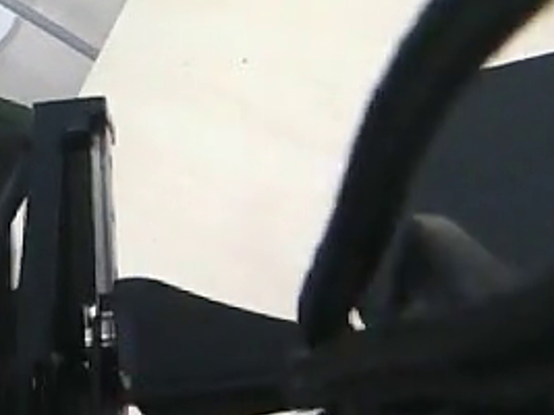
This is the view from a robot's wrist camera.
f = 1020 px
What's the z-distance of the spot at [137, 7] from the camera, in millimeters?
699mm.

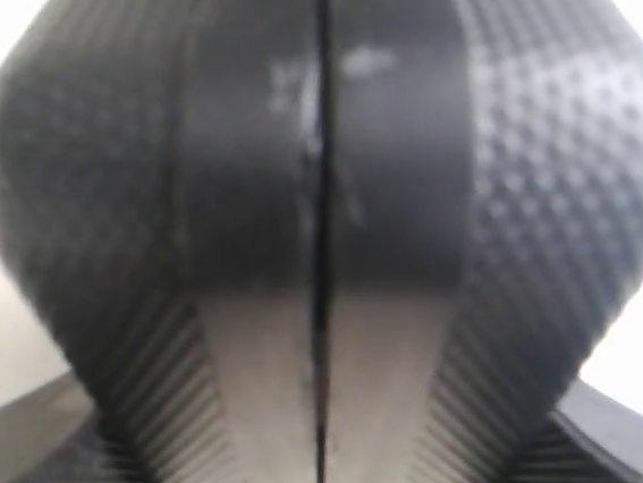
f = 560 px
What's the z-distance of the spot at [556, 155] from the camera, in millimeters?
45mm.

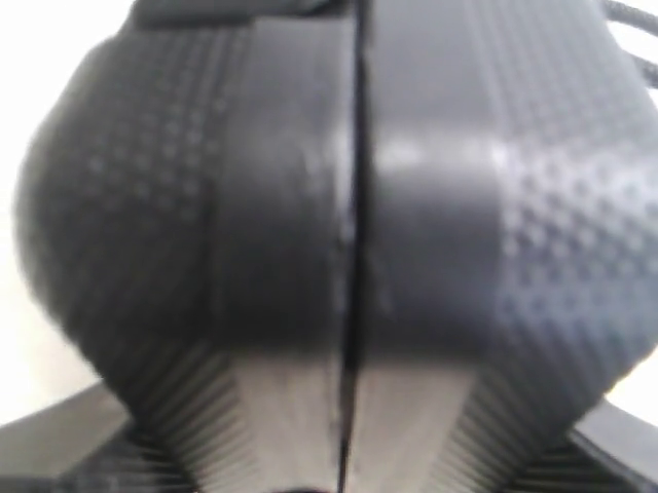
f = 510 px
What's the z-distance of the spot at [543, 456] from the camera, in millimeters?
60mm.

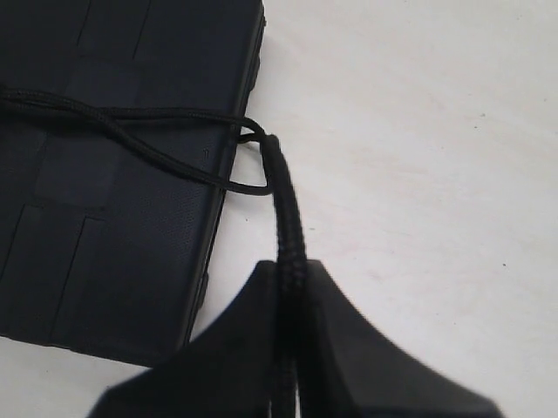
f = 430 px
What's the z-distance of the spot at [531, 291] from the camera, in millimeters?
345mm.

